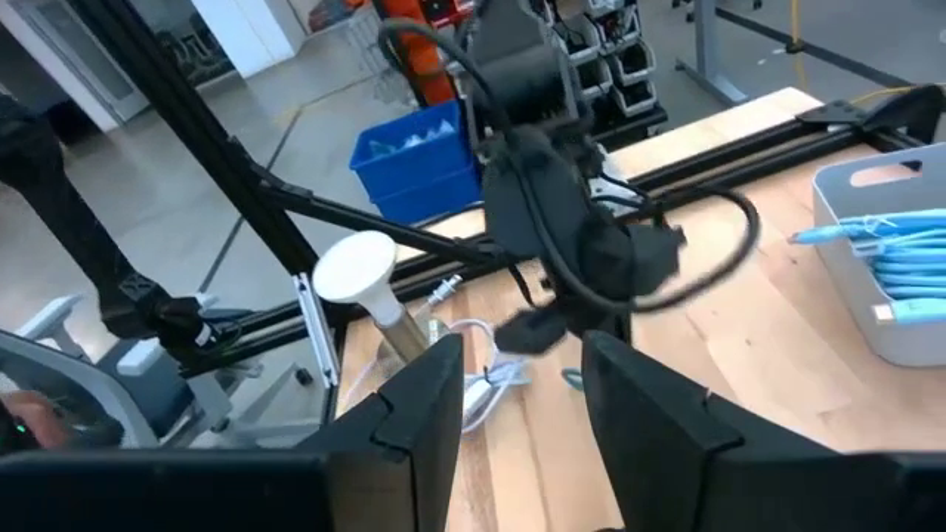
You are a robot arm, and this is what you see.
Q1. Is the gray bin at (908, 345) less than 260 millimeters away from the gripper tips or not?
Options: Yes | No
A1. No

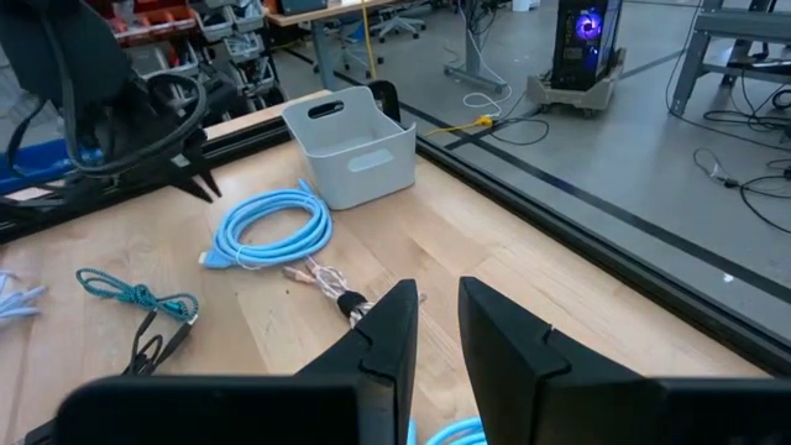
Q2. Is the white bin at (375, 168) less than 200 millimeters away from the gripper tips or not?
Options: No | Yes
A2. No

